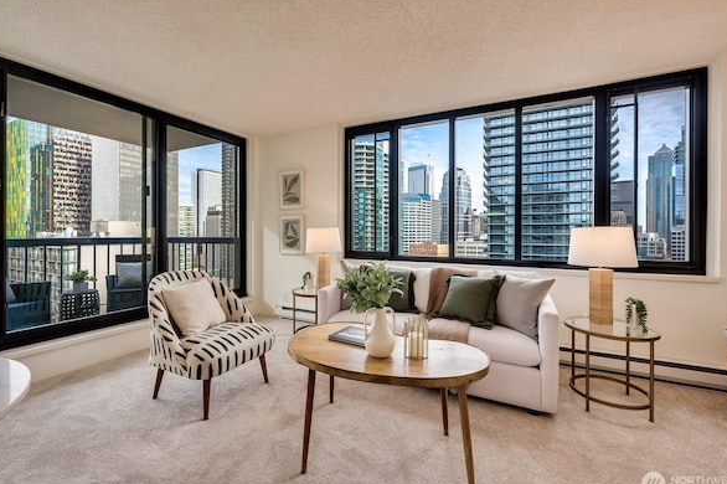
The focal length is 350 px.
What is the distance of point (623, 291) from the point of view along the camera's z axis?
9.82 ft

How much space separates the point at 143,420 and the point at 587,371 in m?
2.86

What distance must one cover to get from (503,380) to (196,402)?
2.05 metres

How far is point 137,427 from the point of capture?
2.05 m

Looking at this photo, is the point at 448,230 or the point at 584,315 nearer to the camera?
the point at 584,315

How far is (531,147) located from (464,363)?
2.56m

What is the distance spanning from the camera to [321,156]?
14.3ft

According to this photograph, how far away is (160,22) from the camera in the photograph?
214 centimetres

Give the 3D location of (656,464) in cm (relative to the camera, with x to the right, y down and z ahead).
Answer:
(146, 111, 177)

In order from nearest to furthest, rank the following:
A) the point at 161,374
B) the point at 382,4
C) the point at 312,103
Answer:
the point at 382,4 < the point at 161,374 < the point at 312,103

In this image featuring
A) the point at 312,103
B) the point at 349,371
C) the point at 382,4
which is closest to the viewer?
the point at 349,371

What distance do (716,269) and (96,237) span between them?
5.28 m

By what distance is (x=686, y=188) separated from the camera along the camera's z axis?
286cm

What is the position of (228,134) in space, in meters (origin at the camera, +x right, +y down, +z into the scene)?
(-1.77, -1.41, 4.51)

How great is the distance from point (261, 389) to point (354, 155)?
9.45 ft

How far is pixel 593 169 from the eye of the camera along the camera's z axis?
3.15 metres

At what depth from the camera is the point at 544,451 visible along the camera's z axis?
1858 mm

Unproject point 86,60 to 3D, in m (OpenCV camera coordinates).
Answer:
(-2.11, -1.39, 2.59)

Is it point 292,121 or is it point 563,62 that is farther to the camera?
point 292,121

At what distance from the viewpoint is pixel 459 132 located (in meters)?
3.79

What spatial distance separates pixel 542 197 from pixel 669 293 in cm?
124

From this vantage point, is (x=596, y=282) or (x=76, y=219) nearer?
(x=596, y=282)

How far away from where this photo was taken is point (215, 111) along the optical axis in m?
3.74
